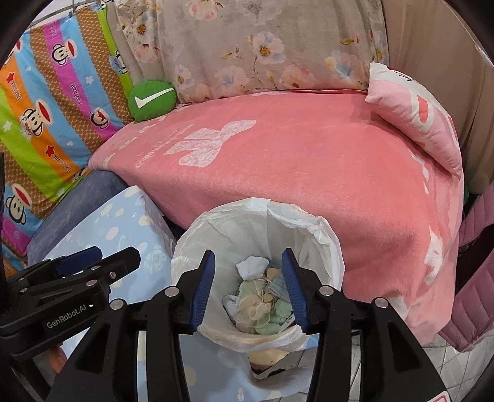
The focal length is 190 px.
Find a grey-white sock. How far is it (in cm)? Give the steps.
Pixel: (252, 267)
Opposite edges: (247, 257), (259, 277)
Span in pixels = sqrt((259 - 247)**2 + (277 - 257)**2) = 23 px
Real span ~ 5.4 cm
Distance = focal length * real span / span in pixels = 190 * 5.4 / 23 = 44.6 cm
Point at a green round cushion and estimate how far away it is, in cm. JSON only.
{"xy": [151, 100], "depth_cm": 100.9}
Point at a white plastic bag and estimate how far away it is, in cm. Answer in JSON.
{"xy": [309, 229], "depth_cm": 28.2}
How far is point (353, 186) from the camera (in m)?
0.293
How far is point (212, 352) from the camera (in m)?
0.194
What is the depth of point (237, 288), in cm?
45.0
